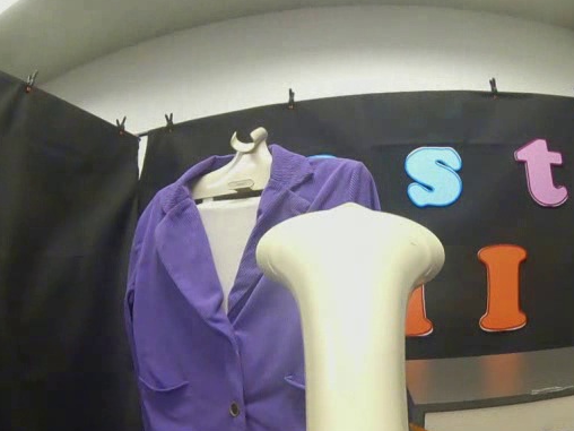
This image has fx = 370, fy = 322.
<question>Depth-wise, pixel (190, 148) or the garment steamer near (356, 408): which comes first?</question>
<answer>the garment steamer near (356, 408)</answer>
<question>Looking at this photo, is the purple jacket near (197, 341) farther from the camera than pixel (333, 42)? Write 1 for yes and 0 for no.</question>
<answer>0</answer>
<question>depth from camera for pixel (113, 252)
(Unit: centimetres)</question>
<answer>126.2 centimetres</answer>
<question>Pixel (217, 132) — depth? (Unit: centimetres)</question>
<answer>149.9 centimetres</answer>
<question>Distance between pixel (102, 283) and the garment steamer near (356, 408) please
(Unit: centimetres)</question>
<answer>127.2 centimetres</answer>
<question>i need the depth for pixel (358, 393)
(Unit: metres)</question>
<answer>0.102 metres</answer>
